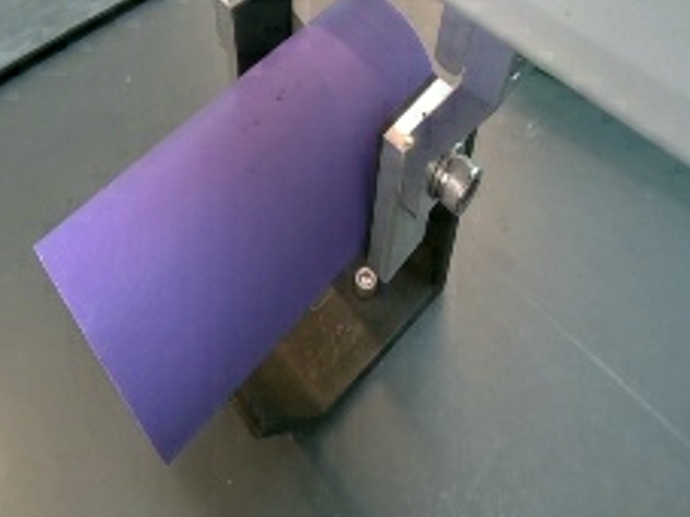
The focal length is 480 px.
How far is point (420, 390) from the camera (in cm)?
20.0
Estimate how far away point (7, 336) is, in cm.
23.0
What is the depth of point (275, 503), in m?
0.18
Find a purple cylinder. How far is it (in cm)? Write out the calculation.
Location: (186, 269)
Opposite edges: (98, 356), (418, 89)
Size in the image = √((418 − 98)² + (356 − 89)²) = 417 px
True size ≈ 9.9 cm
Distance = focal length × true size / size in the image = 480 × 9.9 / 417 = 11.4 cm
